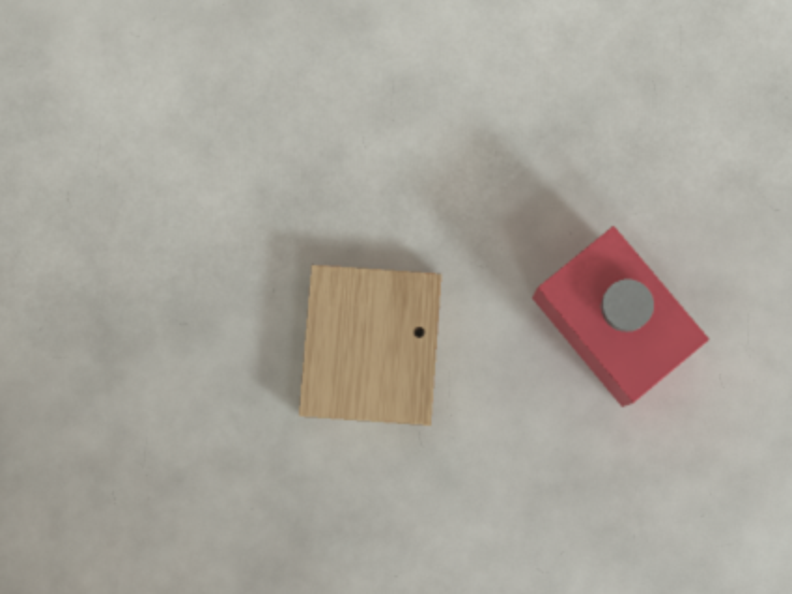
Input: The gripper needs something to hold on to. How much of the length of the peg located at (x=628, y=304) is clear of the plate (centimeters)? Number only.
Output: 1.2
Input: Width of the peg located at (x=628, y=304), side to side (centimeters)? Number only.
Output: 2.7
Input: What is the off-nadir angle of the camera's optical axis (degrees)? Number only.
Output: 7
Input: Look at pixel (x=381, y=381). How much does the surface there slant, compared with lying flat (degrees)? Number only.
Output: 0
